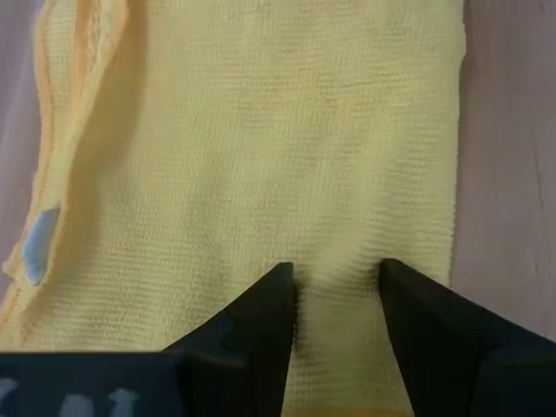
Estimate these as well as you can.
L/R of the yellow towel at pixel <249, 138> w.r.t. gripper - Left.
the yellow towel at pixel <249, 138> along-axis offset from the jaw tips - 1 in.
